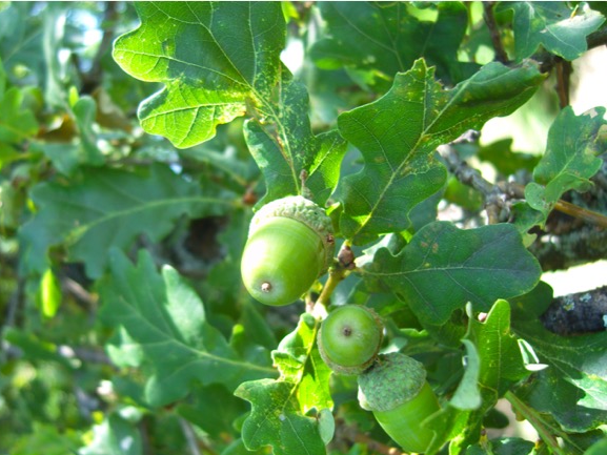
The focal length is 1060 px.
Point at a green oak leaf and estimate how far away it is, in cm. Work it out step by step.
Pixel: (108, 213)
Edge pixels: (20, 234), (230, 201)
Size in the image = √((230 − 20)² + (234 − 201)²) = 213 px
True size ≈ 6.9 cm
Distance from the camera = focal length × true size ÷ size in the image = 1060 × 6.9 ÷ 213 = 34.3 cm
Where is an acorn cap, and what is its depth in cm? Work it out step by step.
Pixel: (301, 215)
Edge pixels: (265, 204), (332, 236)
Size in the image = √((332 − 265)² + (236 − 204)²) = 74 px
True size ≈ 1.6 cm
Distance from the camera = focal length × true size ÷ size in the image = 1060 × 1.6 ÷ 74 = 22.9 cm
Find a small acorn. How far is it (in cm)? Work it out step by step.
Pixel: (286, 250)
Edge pixels: (262, 303), (309, 201)
Size in the image = √((309 − 262)² + (303 − 201)²) = 112 px
True size ≈ 2.3 cm
Distance from the camera = focal length × true size ÷ size in the image = 1060 × 2.3 ÷ 112 = 21.8 cm
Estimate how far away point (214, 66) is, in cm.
23.9
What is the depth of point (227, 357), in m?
0.302
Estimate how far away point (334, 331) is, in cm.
22.0
